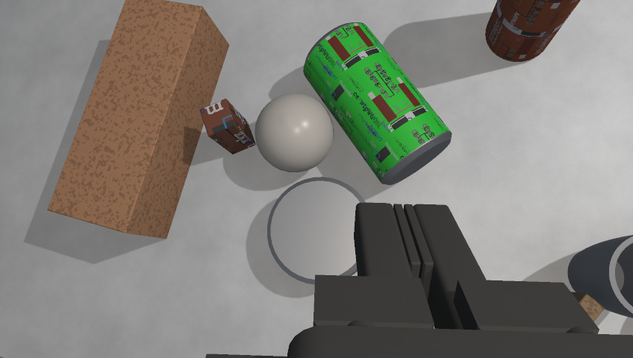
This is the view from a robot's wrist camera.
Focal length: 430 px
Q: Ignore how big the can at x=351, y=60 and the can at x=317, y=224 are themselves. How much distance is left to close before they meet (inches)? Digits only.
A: 0.7
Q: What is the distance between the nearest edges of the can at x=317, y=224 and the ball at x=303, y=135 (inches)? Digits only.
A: 0.3
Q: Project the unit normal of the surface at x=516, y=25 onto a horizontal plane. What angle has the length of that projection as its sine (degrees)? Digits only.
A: 90
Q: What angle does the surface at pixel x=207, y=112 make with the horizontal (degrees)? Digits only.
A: 0
